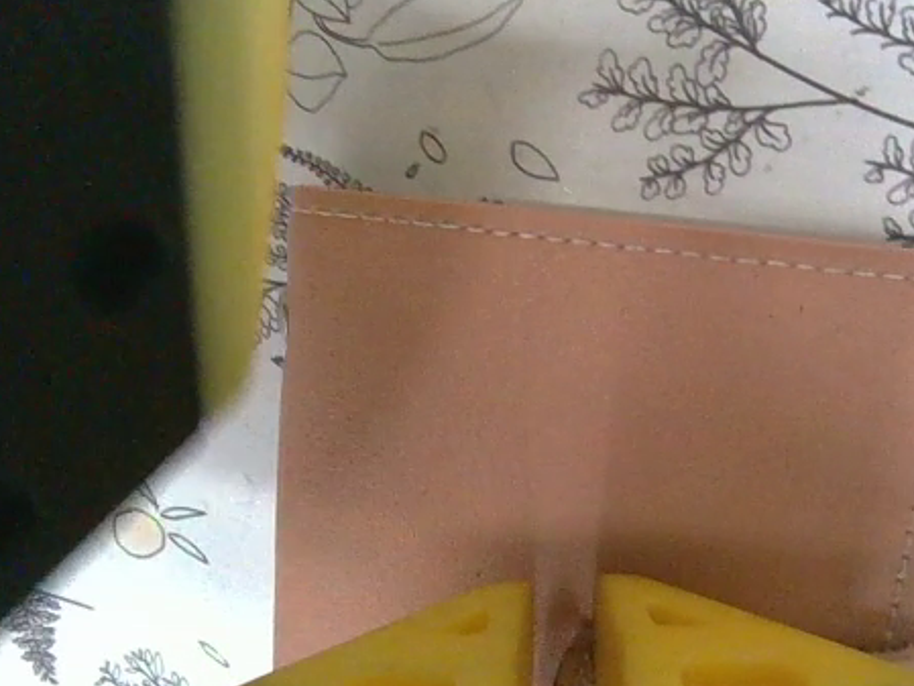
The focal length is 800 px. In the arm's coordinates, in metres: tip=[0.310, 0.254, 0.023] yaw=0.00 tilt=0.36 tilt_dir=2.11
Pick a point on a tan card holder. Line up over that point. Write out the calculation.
Tan card holder: at (548, 397)
Where the gripper would land: (579, 597)
Gap right in the image ≈ -0.003 m
Gap up in the image ≈ 0.025 m
Image right, in the arm's axes = (cos(yaw), sin(yaw)) = (cos(0.00), sin(0.00)) = (1.000, 0.000)
Image up, in the arm's axes = (-sin(yaw), cos(yaw)) = (0.000, 1.000)
Move = gap right × image right + gap up × image up = -0.003 × (1.000, 0.000) + 0.025 × (0.000, 1.000) = (-0.003, 0.025) m
Goal = tip + move = (0.310, 0.254) + (-0.003, 0.025) = (0.307, 0.279) m
Length of the move = √((-0.003)² + 0.025²) = 0.025 m
Lined up to begin with (within 0.02 m)? 0.025 ≥ 0.02, so no
